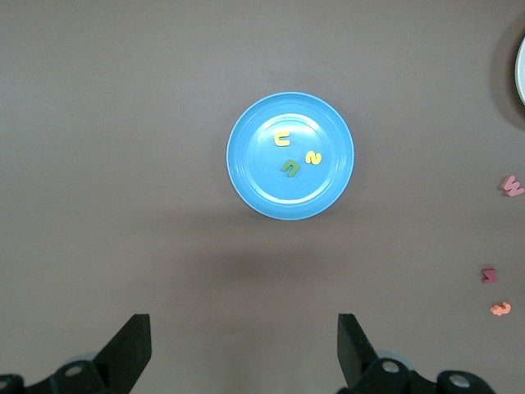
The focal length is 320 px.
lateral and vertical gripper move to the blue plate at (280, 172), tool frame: Right by 3.4cm / up by 7.6cm
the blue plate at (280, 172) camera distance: 51.4cm
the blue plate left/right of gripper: Right
